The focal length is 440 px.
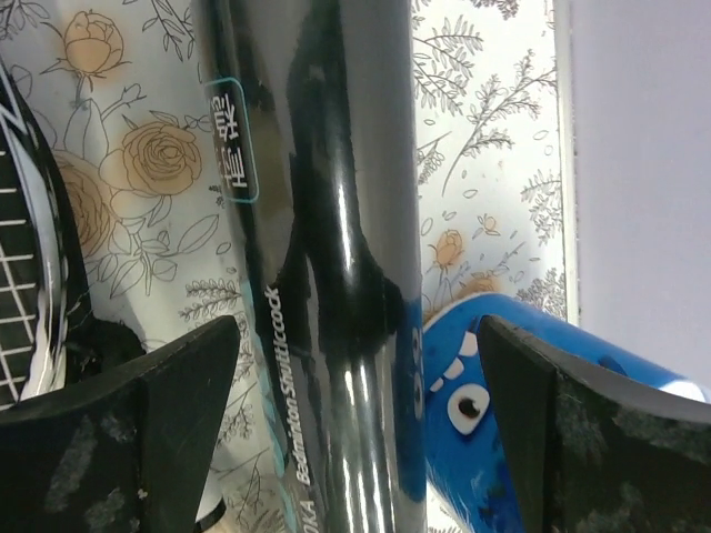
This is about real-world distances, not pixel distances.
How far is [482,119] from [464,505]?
180mm

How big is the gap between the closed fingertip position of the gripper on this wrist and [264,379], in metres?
0.039

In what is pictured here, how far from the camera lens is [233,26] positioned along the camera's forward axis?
110 mm

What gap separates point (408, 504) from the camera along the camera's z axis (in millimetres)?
170

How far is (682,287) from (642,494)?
0.268 m

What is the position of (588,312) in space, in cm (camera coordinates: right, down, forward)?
(18.2, 3.3, 34.5)

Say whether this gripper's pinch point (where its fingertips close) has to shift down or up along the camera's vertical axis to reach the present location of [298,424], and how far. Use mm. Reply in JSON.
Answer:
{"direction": "down", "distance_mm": 34}

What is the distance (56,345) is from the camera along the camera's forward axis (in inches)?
5.18

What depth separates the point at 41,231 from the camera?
0.397 ft

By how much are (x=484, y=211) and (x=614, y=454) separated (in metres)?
0.180

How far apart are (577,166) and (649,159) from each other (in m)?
0.047

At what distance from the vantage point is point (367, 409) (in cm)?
14.6

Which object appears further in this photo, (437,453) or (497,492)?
(437,453)

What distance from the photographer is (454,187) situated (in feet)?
0.731

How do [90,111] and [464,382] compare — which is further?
[464,382]

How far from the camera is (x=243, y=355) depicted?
0.636 feet

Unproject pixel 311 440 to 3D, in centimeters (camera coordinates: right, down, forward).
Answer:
(-1.7, 5.9, 15.1)

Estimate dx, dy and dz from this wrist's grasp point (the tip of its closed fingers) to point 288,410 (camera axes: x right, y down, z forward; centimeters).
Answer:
(-2.3, 2.9, 0.2)

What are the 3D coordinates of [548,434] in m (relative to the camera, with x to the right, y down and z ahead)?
(0.041, 0.036, 0.094)

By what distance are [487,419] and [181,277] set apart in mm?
137

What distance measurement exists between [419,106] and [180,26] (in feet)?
0.340

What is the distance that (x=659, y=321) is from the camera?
0.298 m

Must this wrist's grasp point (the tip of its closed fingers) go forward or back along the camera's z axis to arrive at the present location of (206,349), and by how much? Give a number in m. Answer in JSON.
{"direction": "back", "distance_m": 0.030}

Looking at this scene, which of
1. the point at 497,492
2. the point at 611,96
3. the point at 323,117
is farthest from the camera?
the point at 611,96

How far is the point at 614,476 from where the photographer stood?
0.228 feet

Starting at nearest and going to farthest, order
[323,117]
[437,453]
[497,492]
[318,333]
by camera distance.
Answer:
1. [323,117]
2. [318,333]
3. [497,492]
4. [437,453]

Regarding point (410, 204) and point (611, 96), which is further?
point (611, 96)
